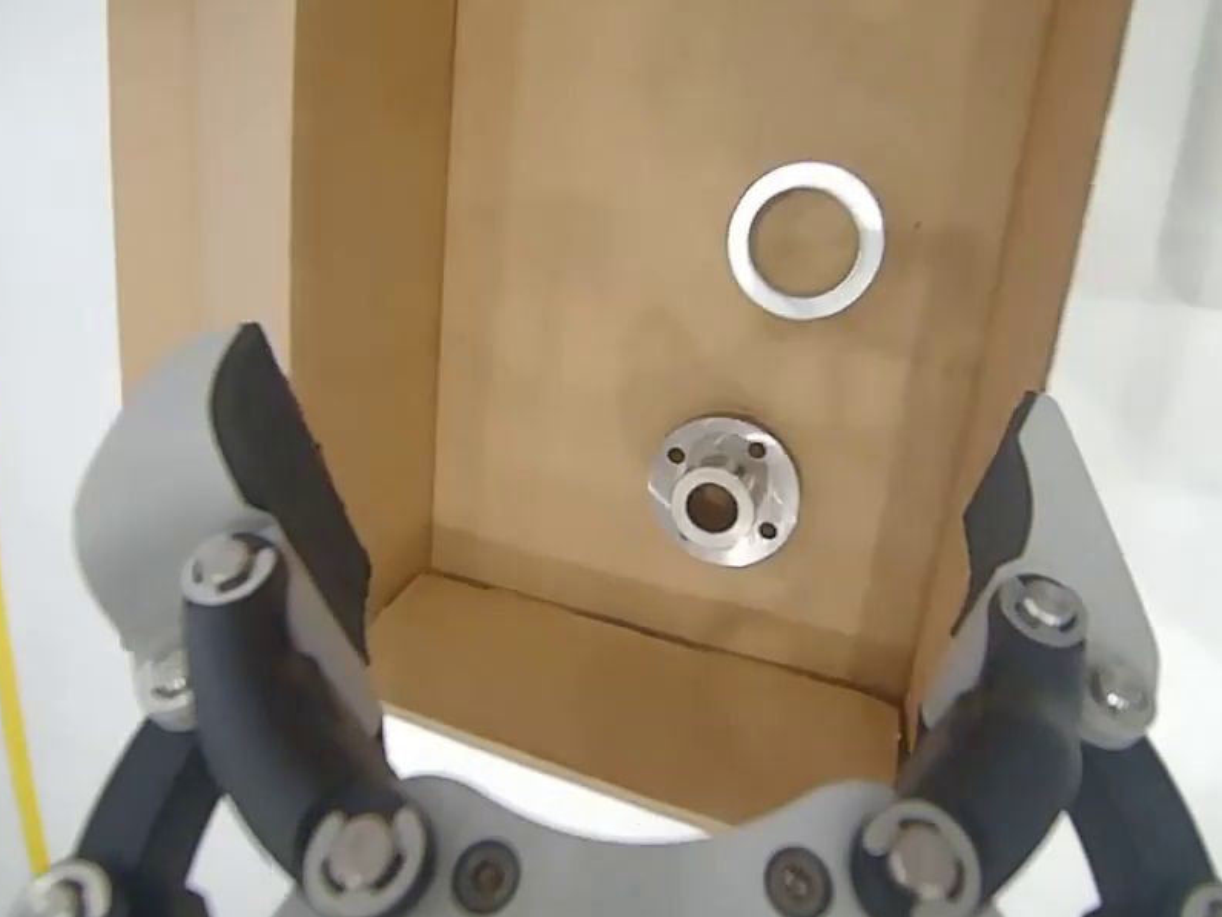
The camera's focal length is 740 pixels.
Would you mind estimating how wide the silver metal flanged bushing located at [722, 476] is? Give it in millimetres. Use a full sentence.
From the image, the width of the silver metal flanged bushing located at [722, 476] is estimated at 56 millimetres.
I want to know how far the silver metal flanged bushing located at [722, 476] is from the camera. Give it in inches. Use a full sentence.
From where the picture was taken, the silver metal flanged bushing located at [722, 476] is about 9.8 inches away.
